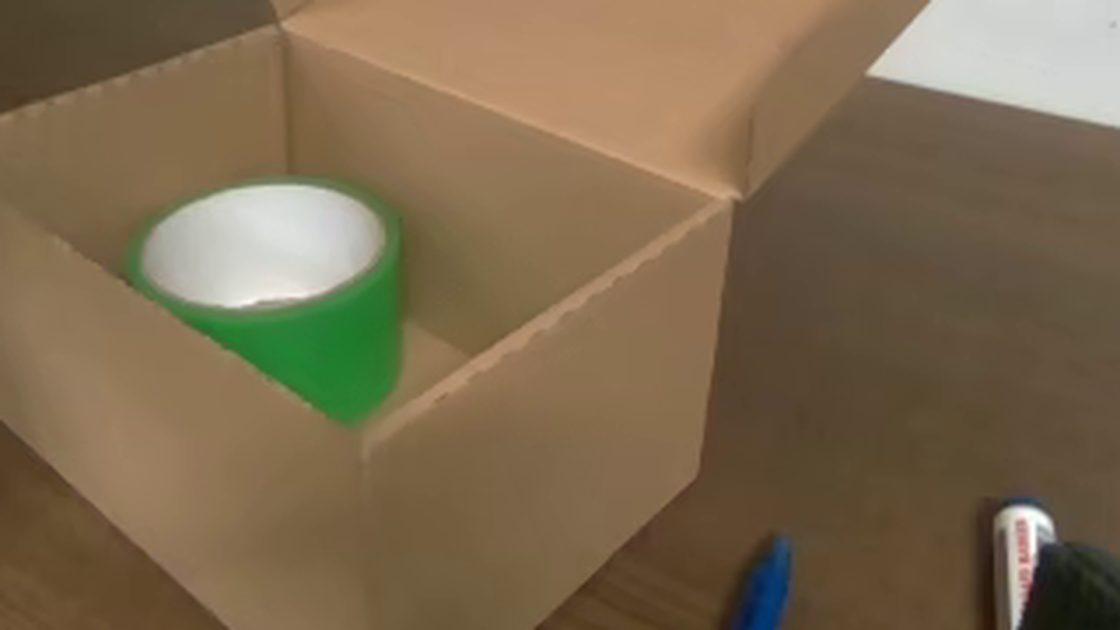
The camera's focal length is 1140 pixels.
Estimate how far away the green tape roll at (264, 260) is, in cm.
39.4
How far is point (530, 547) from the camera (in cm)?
28.2
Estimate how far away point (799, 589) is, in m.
0.314
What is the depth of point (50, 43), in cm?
66.4
